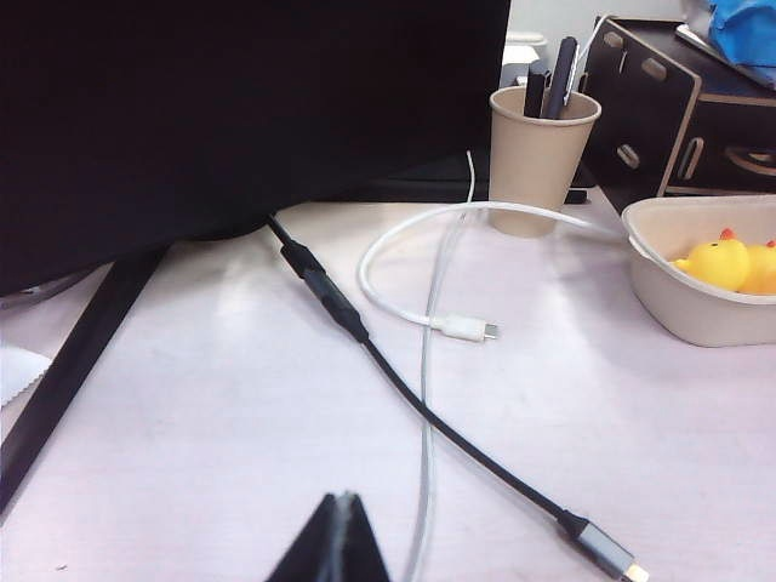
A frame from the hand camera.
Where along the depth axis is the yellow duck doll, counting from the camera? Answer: 0.335 m
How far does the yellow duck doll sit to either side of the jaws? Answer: right 0.205 m
